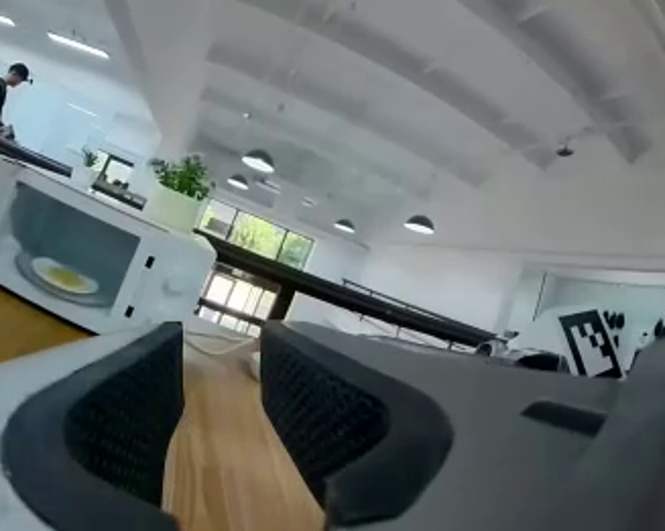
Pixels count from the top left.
depth reading for the plate at [59, 273]: 0.49 metres.
farthest of the point at [301, 68] and the point at [131, 426]: The point at [301, 68].
the point at [397, 90] depth estimate: 3.79 metres.
the point at [301, 68] ↔ the plate at [59, 273] distance: 4.13 metres.
